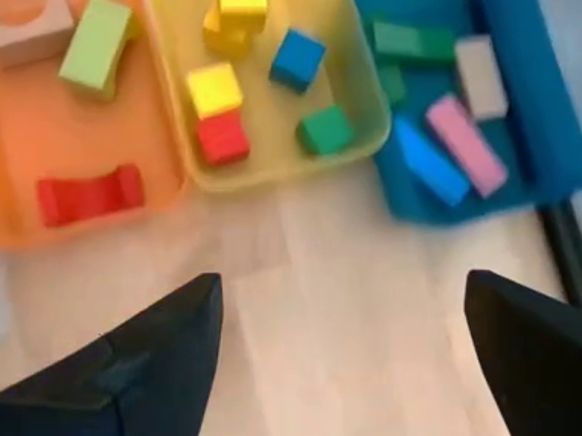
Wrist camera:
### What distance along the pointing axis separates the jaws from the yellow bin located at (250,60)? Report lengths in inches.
11.4 inches

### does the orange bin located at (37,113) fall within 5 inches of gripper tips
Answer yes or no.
no

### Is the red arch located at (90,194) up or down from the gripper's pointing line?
down

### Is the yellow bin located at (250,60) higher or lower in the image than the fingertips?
higher

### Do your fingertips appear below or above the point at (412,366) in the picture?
above

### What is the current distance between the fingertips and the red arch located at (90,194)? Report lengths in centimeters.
26.5 centimeters

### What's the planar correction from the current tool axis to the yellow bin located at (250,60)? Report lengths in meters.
left by 0.043 meters, up by 0.039 meters

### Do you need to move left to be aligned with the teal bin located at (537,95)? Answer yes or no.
no

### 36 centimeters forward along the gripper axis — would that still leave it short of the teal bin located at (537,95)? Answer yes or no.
no

